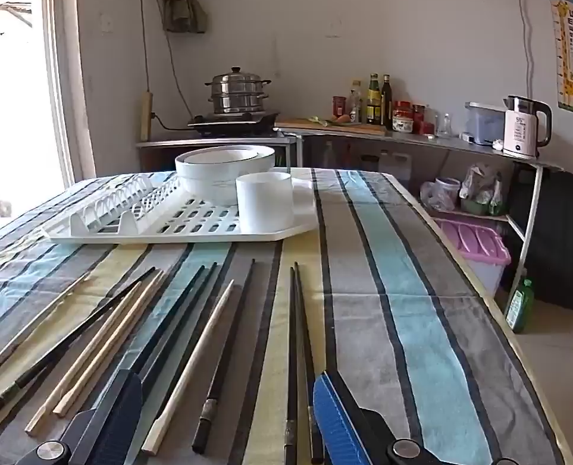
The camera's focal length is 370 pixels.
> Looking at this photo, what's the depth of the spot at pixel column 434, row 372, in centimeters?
about 23.2 cm
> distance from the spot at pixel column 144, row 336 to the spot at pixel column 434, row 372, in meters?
about 0.219 m
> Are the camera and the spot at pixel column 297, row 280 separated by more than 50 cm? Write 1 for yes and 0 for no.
0
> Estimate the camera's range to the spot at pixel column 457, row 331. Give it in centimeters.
about 27.6 cm
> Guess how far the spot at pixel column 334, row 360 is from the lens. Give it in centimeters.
about 24.7 cm
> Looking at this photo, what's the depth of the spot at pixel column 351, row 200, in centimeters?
about 60.0 cm
